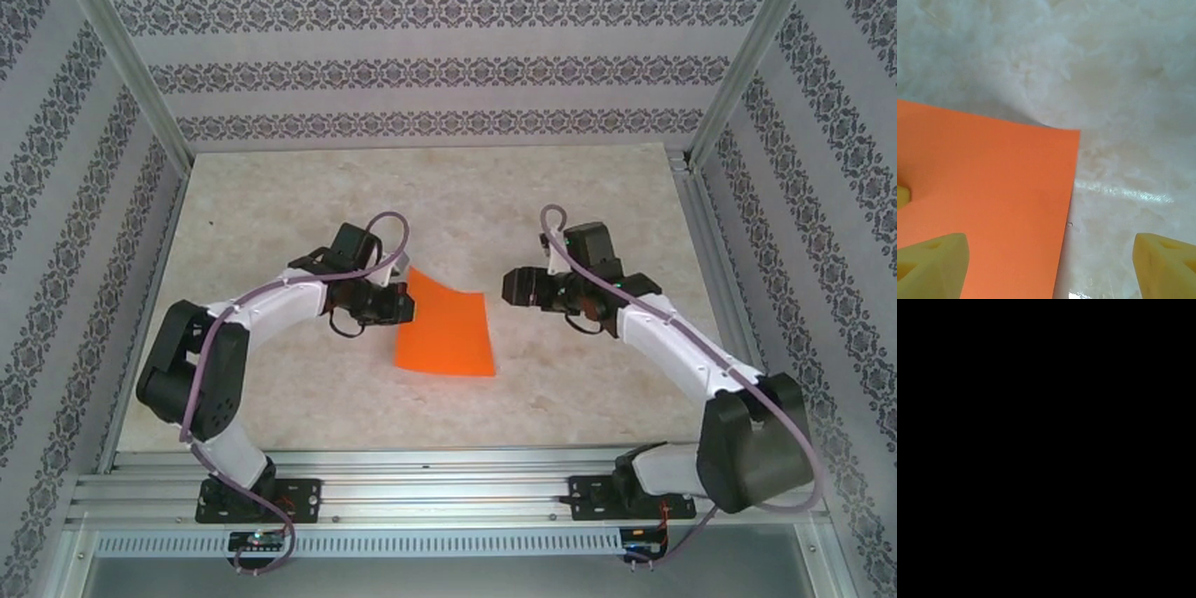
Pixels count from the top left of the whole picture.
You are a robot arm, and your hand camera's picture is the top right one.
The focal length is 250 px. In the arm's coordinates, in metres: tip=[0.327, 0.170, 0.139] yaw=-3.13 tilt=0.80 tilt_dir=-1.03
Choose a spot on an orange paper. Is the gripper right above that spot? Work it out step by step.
Orange paper: pixel (975, 187)
Going straight down, the gripper lands at: (1121, 223)
Offset right in the picture ≈ -0.122 m
Offset up in the picture ≈ 0.030 m
Picture right, in the arm's axes = (cos(yaw), sin(yaw)) = (cos(-3.13), sin(-3.13)) = (-1.000, -0.012)
Picture up, in the arm's axes = (-sin(yaw), cos(yaw)) = (0.012, -1.000)
Move = offset right × picture right + offset up × picture up = -0.122 × (-1.000, -0.012) + 0.030 × (0.012, -1.000) = (0.122, -0.029) m
Target = tip + move = (0.327, 0.170) + (0.122, -0.029) = (0.449, 0.141) m
Length of the move = √(0.122² + (-0.029)²) = 0.125 m
Lined up (within 0.02 m)? 0.125 ≥ 0.02, so no
